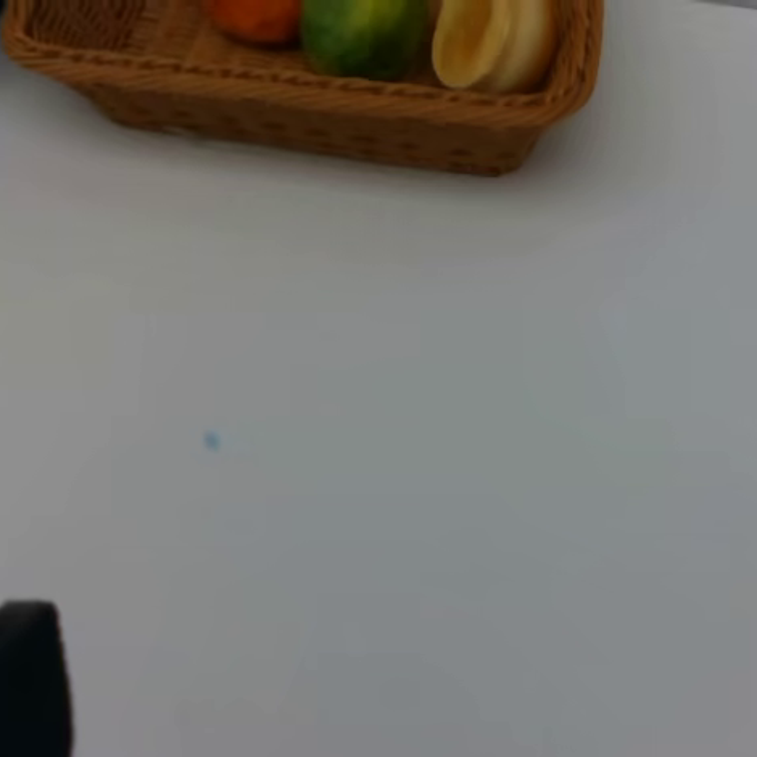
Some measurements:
Operator: In the wrist camera, up or down from the end effector centerline, how far is the tan basket at <150, 60>?
Robot: up by 4.2 cm
Operator: What is the fingertip distance to the green fruit at <353, 39>?
Robot: 43.7 cm
Operator: Determine whether the tan basket at <150, 60> is positioned to the right of the gripper in the frame.
Robot: no
Operator: Approach-axis distance from fingertips to the tan basket at <150, 60>, please.
Robot: 39.3 cm
